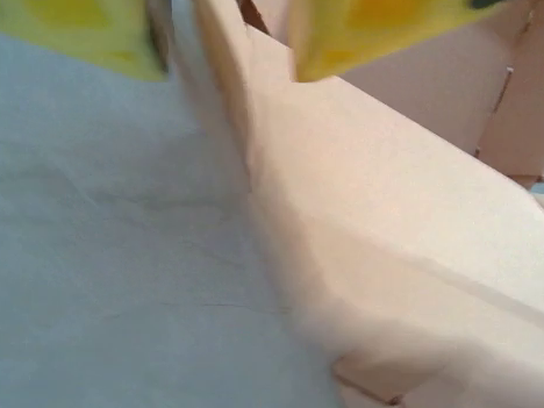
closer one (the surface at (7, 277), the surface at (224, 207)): the surface at (7, 277)
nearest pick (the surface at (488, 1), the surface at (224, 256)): the surface at (488, 1)
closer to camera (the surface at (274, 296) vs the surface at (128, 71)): the surface at (128, 71)
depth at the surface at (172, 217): 179 mm
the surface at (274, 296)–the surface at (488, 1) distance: 148 mm
